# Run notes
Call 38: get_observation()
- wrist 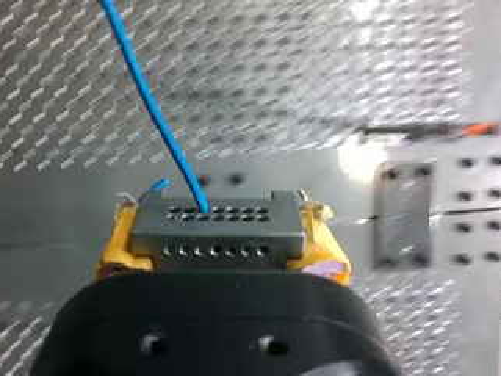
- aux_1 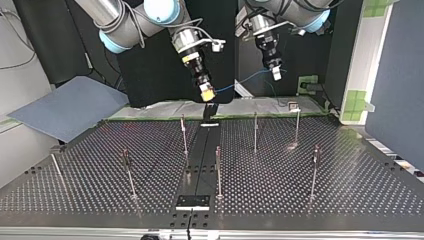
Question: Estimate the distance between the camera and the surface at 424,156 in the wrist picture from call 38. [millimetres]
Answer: Approx. 454 millimetres.

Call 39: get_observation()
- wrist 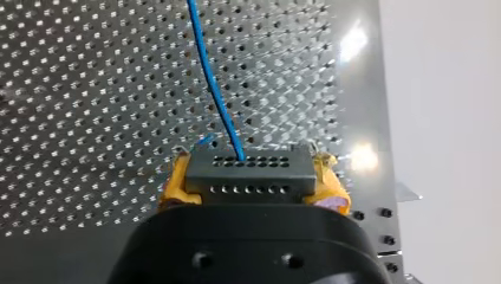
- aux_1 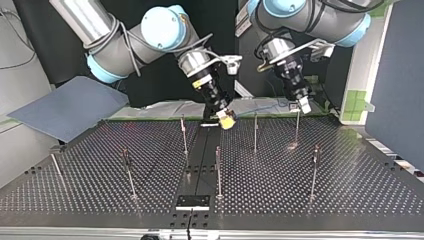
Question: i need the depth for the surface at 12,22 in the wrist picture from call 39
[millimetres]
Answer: Approx. 398 millimetres.

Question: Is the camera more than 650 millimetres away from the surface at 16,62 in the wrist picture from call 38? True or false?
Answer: False.

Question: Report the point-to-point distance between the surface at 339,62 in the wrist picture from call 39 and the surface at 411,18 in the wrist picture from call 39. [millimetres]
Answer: Approx. 99 millimetres.

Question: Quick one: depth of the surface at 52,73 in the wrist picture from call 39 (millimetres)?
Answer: Approx. 399 millimetres.

